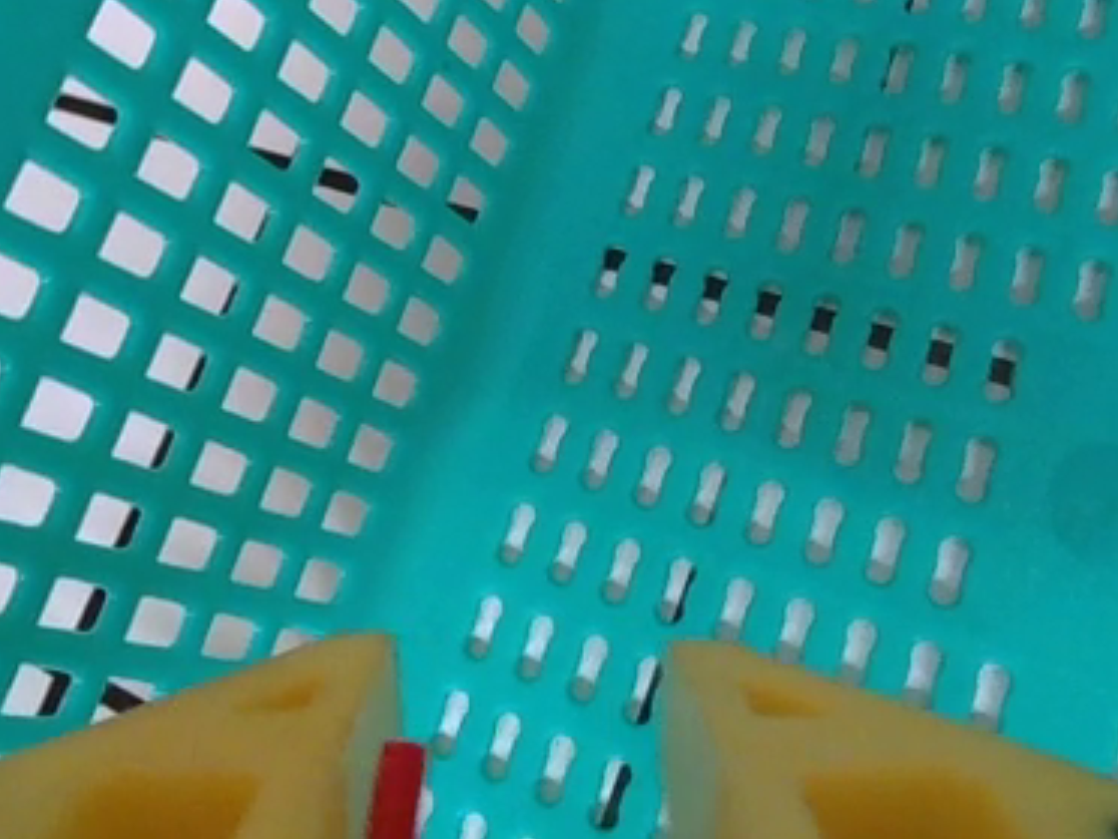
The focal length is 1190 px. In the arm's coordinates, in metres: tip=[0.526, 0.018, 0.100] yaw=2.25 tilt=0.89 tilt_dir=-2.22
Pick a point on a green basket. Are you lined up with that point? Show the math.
Green basket: pixel (160, 136)
Spot straight below the gripper: (694, 726)
Offset right in the picture ≈ -0.050 m
Offset up in the picture ≈ 0.064 m
Picture right, in the arm's axes = (cos(yaw), sin(yaw)) = (cos(2.25), sin(2.25)) = (-0.628, 0.778)
Picture up, in the arm's axes = (-sin(yaw), cos(yaw)) = (-0.778, -0.628)
Move = offset right * picture right + offset up * picture up = -0.050 * (-0.628, 0.778) + 0.064 * (-0.778, -0.628) = (-0.018, -0.079) m
Goal = tip + move = (0.526, 0.018) + (-0.018, -0.079) = (0.508, -0.061) m
Distance to move = sqrt((-0.018)^2 + (-0.079)^2) = 0.081 m
Lined up (within 0.02 m)? 0.081 >= 0.02, so no
